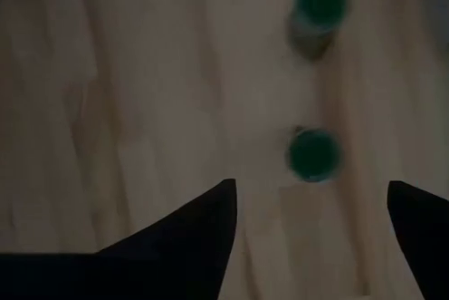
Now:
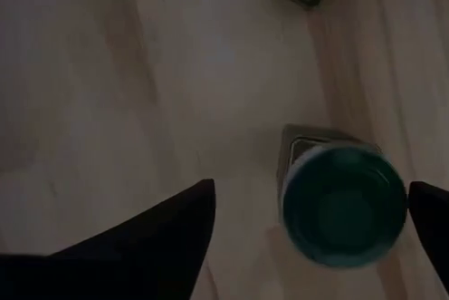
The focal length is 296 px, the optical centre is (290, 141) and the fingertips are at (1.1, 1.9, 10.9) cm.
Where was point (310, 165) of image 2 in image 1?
[301, 135]
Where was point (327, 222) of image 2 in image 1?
[307, 159]
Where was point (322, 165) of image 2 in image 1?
[307, 135]
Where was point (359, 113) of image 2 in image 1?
[339, 125]
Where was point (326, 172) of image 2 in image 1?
[307, 137]
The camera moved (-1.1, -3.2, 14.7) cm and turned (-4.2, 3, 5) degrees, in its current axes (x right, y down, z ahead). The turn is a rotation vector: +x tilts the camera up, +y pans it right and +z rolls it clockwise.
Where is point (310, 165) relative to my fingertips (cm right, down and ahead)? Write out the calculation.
In image 1: (301, 135)
Lens distortion: small
With the camera's turn undone = (301, 135) rotated by (4.2, -3, -5) degrees = (284, 113)
Shift in y = 113 − 165 = -52 px
Pixels from centre = 113 − 141 = -28 px
Depth = (focal length × move down − pixels from centre × move ahead) ÷ shift = (296 × (-3.2) − (-28) × 14.7) ÷ (-52) = (-947.2 − (-411.6)) ÷ (-52) = -535.6 ÷ (-52) = 10.3 cm
Right of the camera = (x − centre x) × depth ÷ focal length = (310 − 290) × 10.3 ÷ 296 = 0.7 cm
Down from the camera = (y − centre y) × depth ÷ focal length = (165 − 141) × 10.3 ÷ 296 = 0.8 cm
From the fingertips = (right, down, depth) − fingertips = (0.7, 0.8, 10.3) − (1.1, 1.9, 10.9) = (-0.4, -1.1, -0.6) cm
Between the fingers? maybe
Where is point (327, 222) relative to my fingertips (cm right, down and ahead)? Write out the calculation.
In image 1: (307, 159)
Lens distortion: small
With the camera's turn undone = (307, 159) rotated by (4.2, -3, -5) degrees = (292, 136)
Shift in y = 136 − 222 = -86 px
Pixels from centre = 136 − 141 = -5 px
Depth = (focal length × move down − pixels from centre × move ahead) ÷ shift = (296 × (-3.2) − (-5) × 14.7) ÷ (-86) = (-947.2 − (-73.5)) ÷ (-86) = -873.7 ÷ (-86) = 10.2 cm
Right of the camera = (x − centre x) × depth ÷ focal length = (327 − 290) × 10.2 ÷ 296 = 1.3 cm
Down from the camera = (y − centre y) × depth ÷ focal length = (222 − 141) × 10.2 ÷ 296 = 2.8 cm
From the fingertips = (right, down, depth) − fingertips = (1.3, 2.8, 10.2) − (1.1, 1.9, 10.9) = (0.2, 0.9, -0.7) cm
Between the fingers? yes
